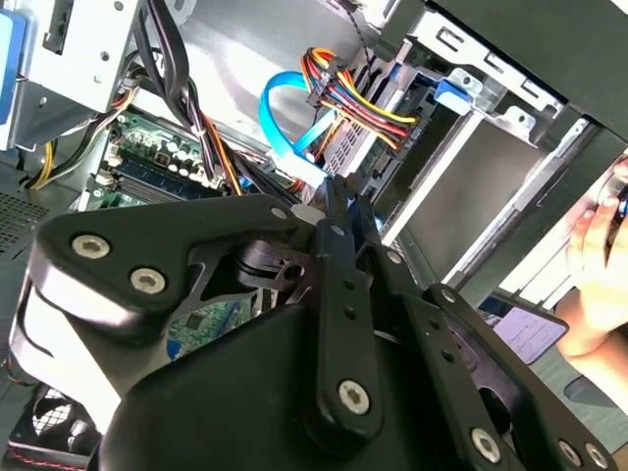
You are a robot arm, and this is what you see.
Estimate the distance from the camera to the spot at 554,433. Answer in cm. 8.1 centimetres
Check if the spot at 239,129 is closer to camera than the spot at 160,318. Return a boolean. false
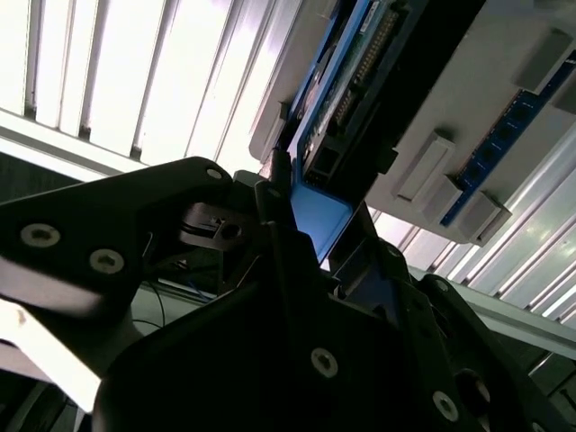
Estimate the distance from the camera to the spot at 53,97. Answer in cm. 25.4 centimetres
Check if the spot at 220,130 is closer to camera than the spot at 348,316. Return a boolean. false
